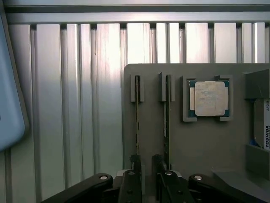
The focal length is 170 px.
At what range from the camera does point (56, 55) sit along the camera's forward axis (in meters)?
0.22

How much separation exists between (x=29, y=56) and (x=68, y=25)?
2.63 inches

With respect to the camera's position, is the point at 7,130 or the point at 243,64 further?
the point at 243,64

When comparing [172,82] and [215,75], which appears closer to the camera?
[172,82]

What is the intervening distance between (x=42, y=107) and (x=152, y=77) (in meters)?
0.15

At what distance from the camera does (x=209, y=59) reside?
8.86 inches

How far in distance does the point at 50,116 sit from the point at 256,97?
26.2 centimetres

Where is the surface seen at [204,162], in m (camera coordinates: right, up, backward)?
(0.093, -0.078, -0.219)

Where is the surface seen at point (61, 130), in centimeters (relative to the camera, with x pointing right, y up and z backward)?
(-9.7, -3.6, -22.0)

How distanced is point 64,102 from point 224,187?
0.20m

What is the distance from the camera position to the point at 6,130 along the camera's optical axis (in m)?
0.18

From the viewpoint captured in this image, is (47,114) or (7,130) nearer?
(7,130)

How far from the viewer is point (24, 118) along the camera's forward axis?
196mm

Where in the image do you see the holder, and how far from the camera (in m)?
[198,143], 0.218 m

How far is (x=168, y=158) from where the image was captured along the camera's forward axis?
0.20 metres

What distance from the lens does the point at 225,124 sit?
0.719 feet

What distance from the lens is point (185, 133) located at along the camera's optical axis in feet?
0.71

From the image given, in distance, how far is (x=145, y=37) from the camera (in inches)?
8.81
